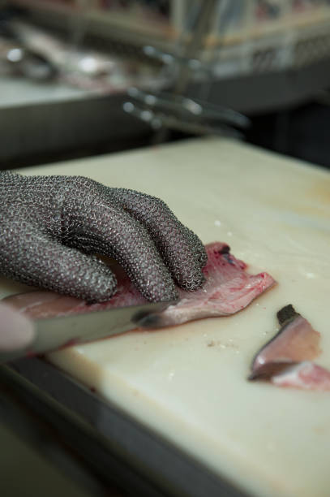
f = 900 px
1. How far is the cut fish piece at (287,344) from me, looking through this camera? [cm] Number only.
62.6
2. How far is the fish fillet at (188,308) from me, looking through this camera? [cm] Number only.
66.3
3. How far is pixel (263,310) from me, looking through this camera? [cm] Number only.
69.1
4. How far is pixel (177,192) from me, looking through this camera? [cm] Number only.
93.8
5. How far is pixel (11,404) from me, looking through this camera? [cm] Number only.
64.7
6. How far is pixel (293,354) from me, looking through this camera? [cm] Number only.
62.1
